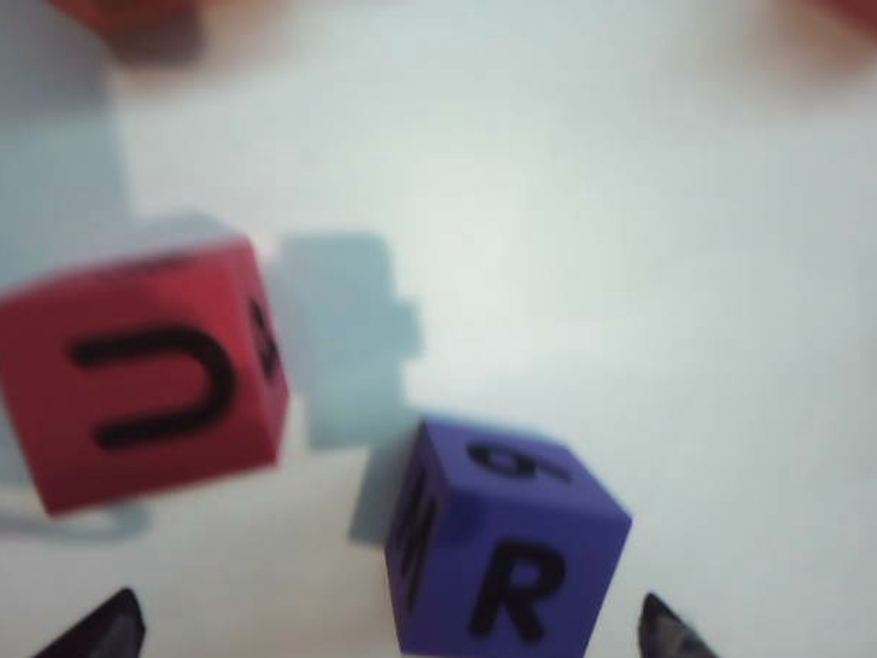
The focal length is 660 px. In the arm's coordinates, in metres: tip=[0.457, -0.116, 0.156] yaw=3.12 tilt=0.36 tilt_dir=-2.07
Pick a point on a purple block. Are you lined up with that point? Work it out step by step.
Purple block: at (505, 540)
Where the gripper would land: (359, 403)
Offset right in the picture ~ 0.034 m
Offset up in the picture ~ -0.021 m
Picture right, in the arm's axes = (cos(yaw), sin(yaw)) = (cos(3.12), sin(3.12)) = (-1.000, 0.022)
Picture up, in the arm's axes = (-sin(yaw), cos(yaw)) = (-0.022, -1.000)
Move = offset right * picture right + offset up * picture up = 0.034 * (-1.000, 0.022) + (-0.021) * (-0.022, -1.000) = (-0.034, 0.022) m
Goal = tip + move = (0.457, -0.116) + (-0.034, 0.022) = (0.423, -0.094) m
Length of the move = sqrt((-0.034)**2 + 0.022**2) = 0.040 m
Lined up (within 0.02 m)? 0.040 >= 0.02, so no
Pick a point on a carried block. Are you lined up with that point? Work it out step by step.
Carried block: at (139, 371)
Where the gripper would land: (359, 403)
Offset right in the picture ~ -0.049 m
Offset up in the picture ~ 0.023 m
Picture right, in the arm's axes = (cos(yaw), sin(yaw)) = (cos(3.12), sin(3.12)) = (-1.000, 0.022)
Picture up, in the arm's axes = (-sin(yaw), cos(yaw)) = (-0.022, -1.000)
Move = offset right * picture right + offset up * picture up = -0.049 * (-1.000, 0.022) + 0.023 * (-0.022, -1.000) = (0.048, -0.024) m
Goal = tip + move = (0.457, -0.116) + (0.048, -0.024) = (0.505, -0.140) m
Length of the move = sqrt(0.048**2 + (-0.024)**2) = 0.054 m
Lined up (within 0.02 m)? 0.054 >= 0.02, so no
